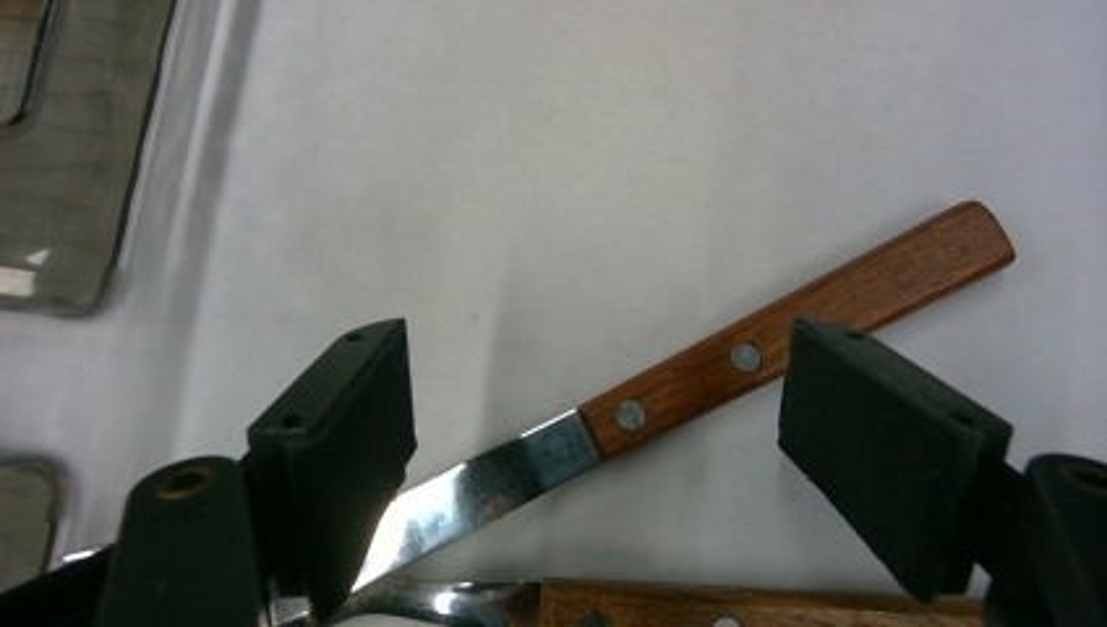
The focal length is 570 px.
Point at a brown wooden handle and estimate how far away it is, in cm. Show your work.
Position in the image: (954, 249)
Opposite edges: (591, 430), (998, 226)
Size in the image = sqrt((998 - 591)^2 + (430 - 226)^2) = 455 px
True size: about 9.6 cm
Depth = focal length * true size / size in the image = 570 * 9.6 / 455 = 12.0 cm
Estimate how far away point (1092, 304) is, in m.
0.124
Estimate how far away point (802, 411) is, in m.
0.093
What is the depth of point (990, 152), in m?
0.130
